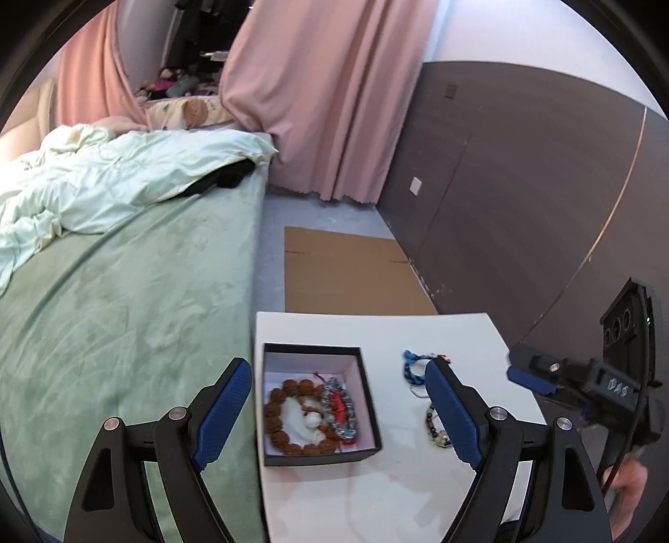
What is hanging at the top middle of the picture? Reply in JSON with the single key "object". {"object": "pink curtain"}
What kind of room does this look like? It looks like a bedroom.
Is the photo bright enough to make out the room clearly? Yes, the room is well lit and its contents are easy to make out.
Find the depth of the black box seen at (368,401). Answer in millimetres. 232
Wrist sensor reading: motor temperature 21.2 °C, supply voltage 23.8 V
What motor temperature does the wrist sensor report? The wrist sensor reports a motor temperature of 21.2 °C.
